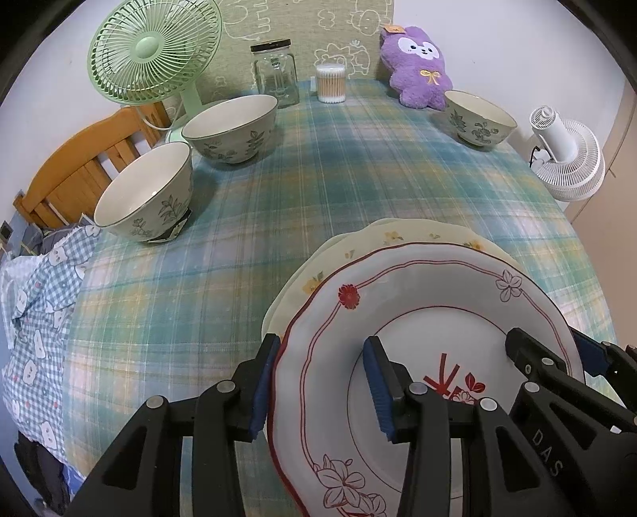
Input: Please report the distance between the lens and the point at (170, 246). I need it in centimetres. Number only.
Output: 22.4
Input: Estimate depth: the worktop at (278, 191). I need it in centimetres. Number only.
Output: 24.9
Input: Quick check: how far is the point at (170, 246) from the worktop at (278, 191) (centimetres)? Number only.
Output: 13.2
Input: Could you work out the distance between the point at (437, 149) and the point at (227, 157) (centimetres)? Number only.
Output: 27.8
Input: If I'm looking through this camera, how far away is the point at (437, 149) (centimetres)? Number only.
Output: 28.3
